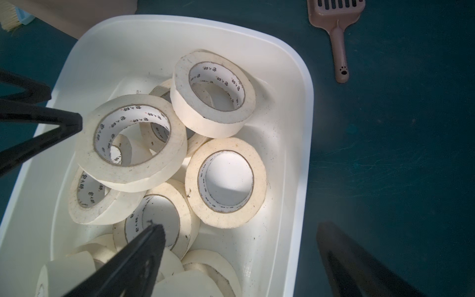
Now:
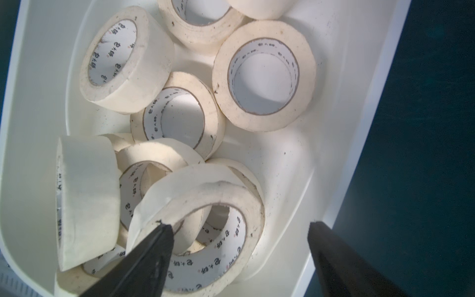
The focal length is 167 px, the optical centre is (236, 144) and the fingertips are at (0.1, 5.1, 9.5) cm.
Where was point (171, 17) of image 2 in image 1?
[150, 137]
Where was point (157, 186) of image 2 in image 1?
out of view
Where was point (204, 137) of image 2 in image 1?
[180, 237]
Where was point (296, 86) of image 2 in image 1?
[252, 186]
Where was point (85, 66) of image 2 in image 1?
[74, 188]
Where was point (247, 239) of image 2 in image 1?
out of view
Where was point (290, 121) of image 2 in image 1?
[251, 216]
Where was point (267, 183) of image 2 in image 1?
[242, 270]
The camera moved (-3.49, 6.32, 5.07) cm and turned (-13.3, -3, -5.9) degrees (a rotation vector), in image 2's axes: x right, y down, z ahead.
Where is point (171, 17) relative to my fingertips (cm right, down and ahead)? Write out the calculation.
Same point in image 1: (150, 137)
Lens distortion: small, but non-square pixels can throw off triangulation
Depth ≈ 19.9 cm
Right of the camera ≈ -7.8 cm
Down from the camera ≈ -14.1 cm
Offset = (right, down, depth) − fingertips = (-7.8, -14.1, 19.9) − (0.1, 5.1, 9.5) = (-7.9, -19.2, 10.4) cm
Between the fingers? no
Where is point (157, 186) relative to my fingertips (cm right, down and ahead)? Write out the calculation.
Same point in image 1: out of view, so can't triangulate
Depth ≈ 12.6 cm
Right of the camera ≈ -6.0 cm
Down from the camera ≈ 3.0 cm
Offset = (right, down, depth) − fingertips = (-6.0, 3.0, 12.6) − (0.1, 5.1, 9.5) = (-6.1, -2.1, 3.1) cm
Between the fingers? no
